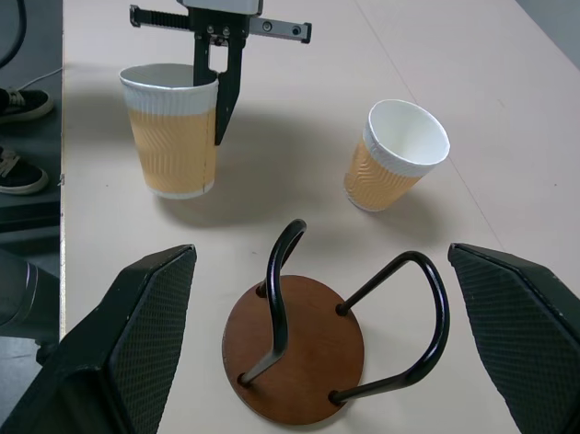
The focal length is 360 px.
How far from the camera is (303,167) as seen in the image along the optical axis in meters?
0.37

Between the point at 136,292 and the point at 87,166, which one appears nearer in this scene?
the point at 136,292

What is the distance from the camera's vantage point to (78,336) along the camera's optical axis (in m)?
0.06

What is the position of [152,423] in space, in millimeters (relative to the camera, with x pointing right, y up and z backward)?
(-27, -41, -71)

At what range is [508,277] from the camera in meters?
0.08

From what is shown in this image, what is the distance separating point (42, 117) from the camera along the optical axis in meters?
1.13

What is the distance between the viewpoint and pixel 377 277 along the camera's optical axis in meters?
0.22

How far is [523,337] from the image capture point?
72mm

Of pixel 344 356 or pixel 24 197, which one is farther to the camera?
pixel 24 197

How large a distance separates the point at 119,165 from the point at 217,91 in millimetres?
120

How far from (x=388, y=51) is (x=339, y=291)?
382 mm

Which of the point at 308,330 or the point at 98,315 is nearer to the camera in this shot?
the point at 98,315

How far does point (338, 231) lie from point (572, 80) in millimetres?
570

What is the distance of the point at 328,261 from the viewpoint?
0.32 m

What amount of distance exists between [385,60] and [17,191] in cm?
100.3

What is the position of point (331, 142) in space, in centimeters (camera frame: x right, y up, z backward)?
(4.5, 8.1, -39.5)

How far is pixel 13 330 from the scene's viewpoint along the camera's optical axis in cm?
40.4

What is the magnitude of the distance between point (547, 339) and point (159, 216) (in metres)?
0.28

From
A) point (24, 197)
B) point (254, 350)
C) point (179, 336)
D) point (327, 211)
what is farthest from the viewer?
point (24, 197)

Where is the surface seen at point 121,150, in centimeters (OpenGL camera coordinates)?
(-15.0, 6.0, -32.1)

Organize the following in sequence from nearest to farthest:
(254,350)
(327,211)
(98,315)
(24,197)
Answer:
(98,315) < (254,350) < (327,211) < (24,197)

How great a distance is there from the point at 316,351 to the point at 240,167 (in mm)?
178

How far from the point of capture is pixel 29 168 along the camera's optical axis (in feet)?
3.26
